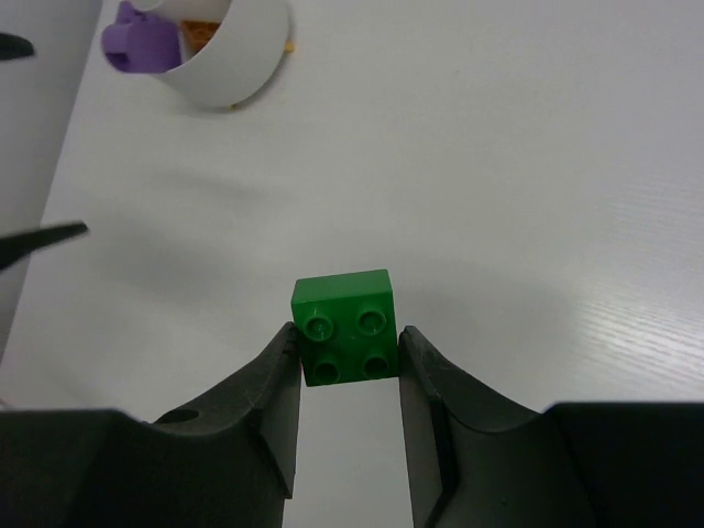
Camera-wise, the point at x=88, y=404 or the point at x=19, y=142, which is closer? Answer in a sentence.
In the comparison between the point at x=88, y=404 and the point at x=19, y=142, the closer to the camera is the point at x=88, y=404.
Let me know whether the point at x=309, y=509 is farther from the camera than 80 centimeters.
no
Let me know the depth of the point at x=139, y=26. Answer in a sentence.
In this image, the depth of the point at x=139, y=26 is roughly 34.9 centimeters.
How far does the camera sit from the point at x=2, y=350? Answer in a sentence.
Relative to the camera, the point at x=2, y=350 sits at a depth of 65.7 centimeters.
